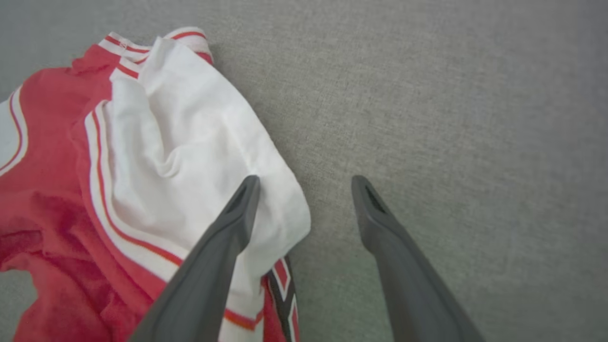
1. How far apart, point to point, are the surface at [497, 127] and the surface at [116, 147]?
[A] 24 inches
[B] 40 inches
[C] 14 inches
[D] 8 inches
[D] 8 inches
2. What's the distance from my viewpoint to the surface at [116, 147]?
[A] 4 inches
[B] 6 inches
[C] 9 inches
[A] 4 inches
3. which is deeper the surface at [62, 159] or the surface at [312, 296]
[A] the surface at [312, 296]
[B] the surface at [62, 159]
[B] the surface at [62, 159]
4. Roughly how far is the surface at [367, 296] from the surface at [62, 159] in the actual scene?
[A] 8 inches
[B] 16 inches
[A] 8 inches
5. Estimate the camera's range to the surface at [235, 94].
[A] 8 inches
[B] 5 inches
[B] 5 inches
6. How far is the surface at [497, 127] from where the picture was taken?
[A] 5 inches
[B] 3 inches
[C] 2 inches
[A] 5 inches
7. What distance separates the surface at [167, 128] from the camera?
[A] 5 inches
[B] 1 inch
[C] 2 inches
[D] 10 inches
[A] 5 inches
